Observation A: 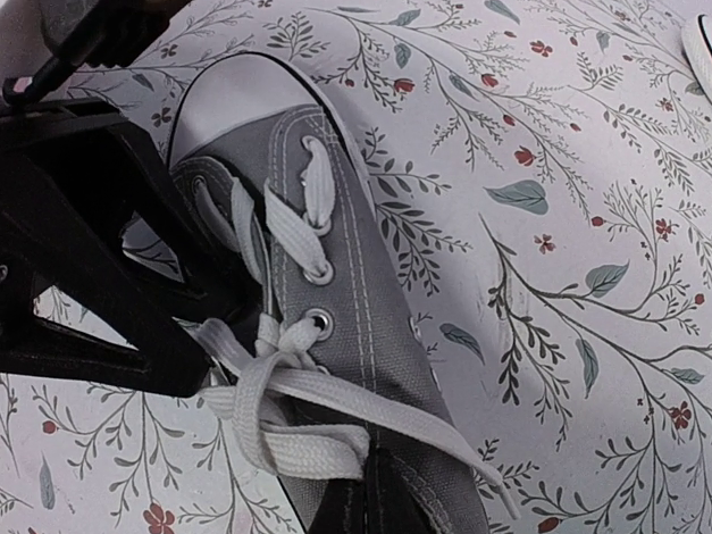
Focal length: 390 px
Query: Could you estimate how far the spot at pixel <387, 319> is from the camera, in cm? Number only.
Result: 10.9
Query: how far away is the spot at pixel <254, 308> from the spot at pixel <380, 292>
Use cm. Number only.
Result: 4.5
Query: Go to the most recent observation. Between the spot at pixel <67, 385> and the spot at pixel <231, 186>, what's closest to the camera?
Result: spot at pixel <231, 186>
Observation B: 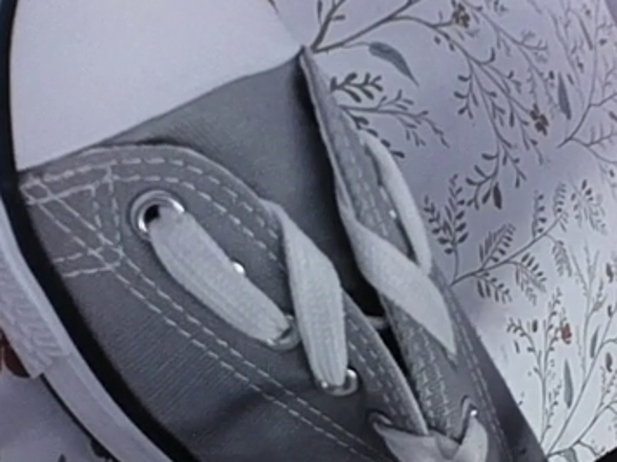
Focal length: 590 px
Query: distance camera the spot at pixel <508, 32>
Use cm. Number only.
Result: 30.1
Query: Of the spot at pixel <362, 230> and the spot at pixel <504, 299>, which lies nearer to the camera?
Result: spot at pixel <362, 230>
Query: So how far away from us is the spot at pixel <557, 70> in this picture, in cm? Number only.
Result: 33.8
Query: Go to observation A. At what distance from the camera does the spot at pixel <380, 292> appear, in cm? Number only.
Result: 11.3
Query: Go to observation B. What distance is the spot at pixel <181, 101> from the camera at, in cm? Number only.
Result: 10.4
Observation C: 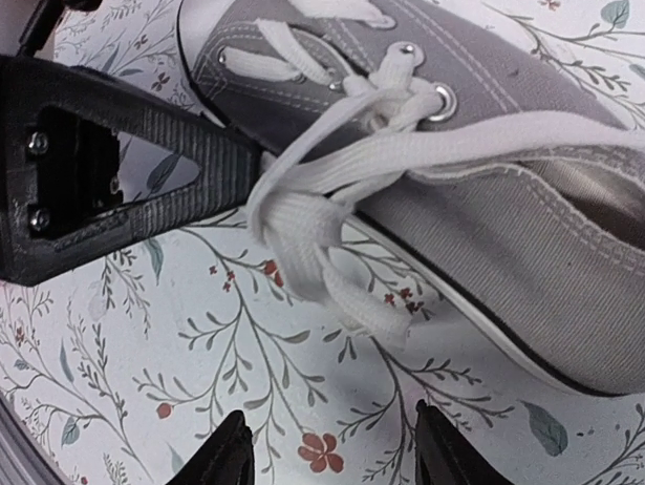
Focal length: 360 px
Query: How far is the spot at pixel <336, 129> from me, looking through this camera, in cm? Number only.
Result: 8.2
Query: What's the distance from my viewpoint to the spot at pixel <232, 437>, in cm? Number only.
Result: 7.6
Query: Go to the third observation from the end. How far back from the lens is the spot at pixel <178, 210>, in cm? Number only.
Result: 11.9
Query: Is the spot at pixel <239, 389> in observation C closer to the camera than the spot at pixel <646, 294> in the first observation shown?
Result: Yes.
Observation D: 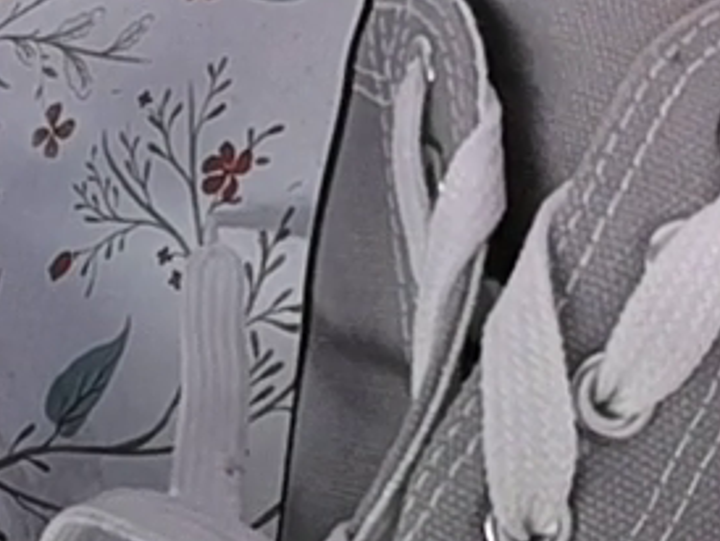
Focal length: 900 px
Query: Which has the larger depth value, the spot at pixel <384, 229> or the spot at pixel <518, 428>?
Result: spot at pixel <384, 229>
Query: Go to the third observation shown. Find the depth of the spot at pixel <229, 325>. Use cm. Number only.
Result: 14.2
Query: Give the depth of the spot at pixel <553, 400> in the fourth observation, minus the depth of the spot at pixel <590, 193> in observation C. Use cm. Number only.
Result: 2.5
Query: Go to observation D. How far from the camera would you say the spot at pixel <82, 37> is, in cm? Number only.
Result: 21.6
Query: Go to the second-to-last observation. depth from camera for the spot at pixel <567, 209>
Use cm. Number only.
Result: 6.7
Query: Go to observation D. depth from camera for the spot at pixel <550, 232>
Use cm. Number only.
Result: 9.5
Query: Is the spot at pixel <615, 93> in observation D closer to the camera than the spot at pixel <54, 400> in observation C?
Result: Yes.
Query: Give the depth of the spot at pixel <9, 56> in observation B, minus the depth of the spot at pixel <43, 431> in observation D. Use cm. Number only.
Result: -10.5
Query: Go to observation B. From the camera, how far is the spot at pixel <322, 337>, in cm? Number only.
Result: 11.0
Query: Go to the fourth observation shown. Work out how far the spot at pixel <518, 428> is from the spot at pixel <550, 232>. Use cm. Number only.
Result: 2.1
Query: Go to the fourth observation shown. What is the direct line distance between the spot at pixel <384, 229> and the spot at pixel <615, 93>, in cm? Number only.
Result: 4.1
